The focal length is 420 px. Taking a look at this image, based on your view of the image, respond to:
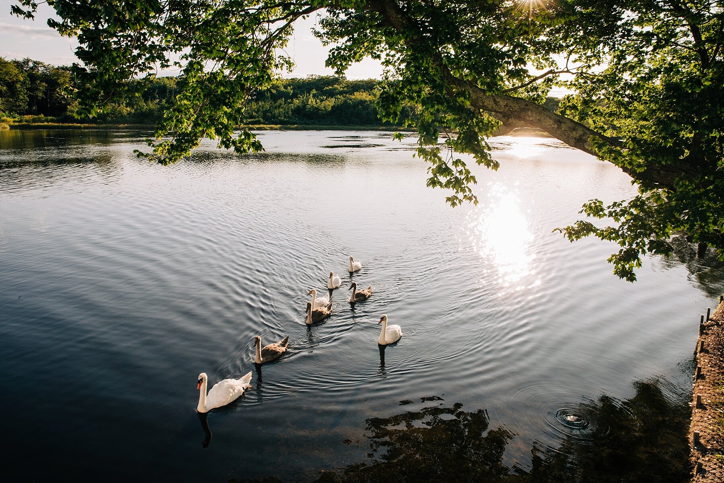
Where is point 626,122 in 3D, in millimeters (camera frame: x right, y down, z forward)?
(8461, -3816, 13391)

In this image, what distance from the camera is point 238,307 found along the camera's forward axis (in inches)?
628

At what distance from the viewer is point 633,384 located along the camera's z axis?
1160 cm

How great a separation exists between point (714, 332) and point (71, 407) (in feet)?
61.4

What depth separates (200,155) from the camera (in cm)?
5819

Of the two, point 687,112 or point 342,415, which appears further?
point 342,415

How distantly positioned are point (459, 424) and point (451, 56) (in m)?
8.53

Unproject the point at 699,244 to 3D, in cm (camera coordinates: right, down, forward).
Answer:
(1846, 19, 2291)

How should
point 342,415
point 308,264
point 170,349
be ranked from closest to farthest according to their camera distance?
point 342,415 < point 170,349 < point 308,264

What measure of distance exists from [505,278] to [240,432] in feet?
45.7

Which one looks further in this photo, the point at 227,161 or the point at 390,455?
the point at 227,161

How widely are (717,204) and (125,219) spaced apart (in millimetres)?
28920

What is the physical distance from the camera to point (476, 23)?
41.8ft

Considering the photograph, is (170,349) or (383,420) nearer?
(383,420)

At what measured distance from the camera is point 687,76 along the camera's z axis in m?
10.8

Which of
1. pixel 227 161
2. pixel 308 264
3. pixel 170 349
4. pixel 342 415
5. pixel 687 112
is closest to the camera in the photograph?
pixel 687 112

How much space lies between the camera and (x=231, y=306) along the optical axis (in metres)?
16.0

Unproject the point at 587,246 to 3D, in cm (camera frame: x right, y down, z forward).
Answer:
(1321, 29, 2452)

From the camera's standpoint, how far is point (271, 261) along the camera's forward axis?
2067 centimetres

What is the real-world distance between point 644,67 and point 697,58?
4.18 ft

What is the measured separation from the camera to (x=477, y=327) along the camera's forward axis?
48.8 ft

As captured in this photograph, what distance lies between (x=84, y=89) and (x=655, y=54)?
15.3 meters

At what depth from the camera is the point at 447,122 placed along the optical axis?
9.66m
